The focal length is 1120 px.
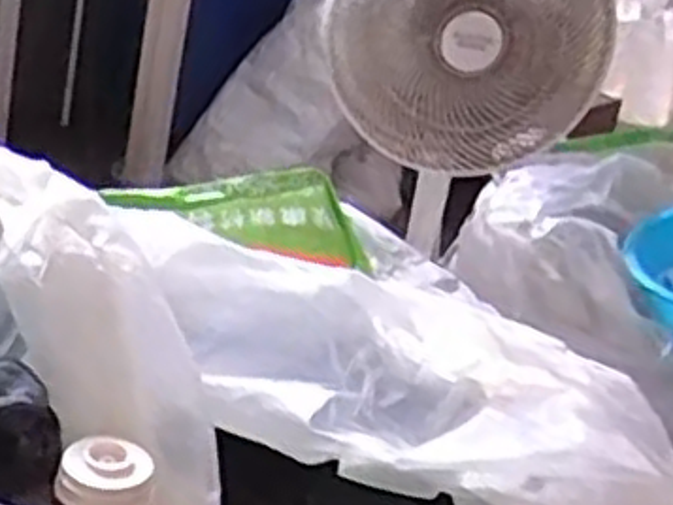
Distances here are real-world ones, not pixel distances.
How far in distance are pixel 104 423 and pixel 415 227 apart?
3.083ft

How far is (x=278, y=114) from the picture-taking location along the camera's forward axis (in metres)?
2.930

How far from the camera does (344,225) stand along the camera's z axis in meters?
1.209

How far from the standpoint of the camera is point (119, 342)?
83.9 cm

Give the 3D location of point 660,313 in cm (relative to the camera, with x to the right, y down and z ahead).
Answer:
(51.3, 9.7, 186.4)

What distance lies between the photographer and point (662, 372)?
2099 mm

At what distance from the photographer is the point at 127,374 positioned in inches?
33.12

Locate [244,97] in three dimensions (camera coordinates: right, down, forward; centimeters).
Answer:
(-24.5, -40.9, 293.5)

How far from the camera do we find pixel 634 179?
205.9 cm

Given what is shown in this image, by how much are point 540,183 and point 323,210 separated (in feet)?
2.531

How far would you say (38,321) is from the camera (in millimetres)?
806

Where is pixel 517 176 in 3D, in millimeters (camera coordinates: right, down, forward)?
(298, -128, 1919)

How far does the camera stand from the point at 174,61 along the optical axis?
2401mm

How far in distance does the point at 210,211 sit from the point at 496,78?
457mm

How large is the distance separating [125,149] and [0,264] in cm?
165.8

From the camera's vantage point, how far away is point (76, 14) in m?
2.279

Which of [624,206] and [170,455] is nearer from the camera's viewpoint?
[170,455]

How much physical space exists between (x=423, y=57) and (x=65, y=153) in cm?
118.3

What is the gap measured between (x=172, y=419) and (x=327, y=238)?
0.421 m
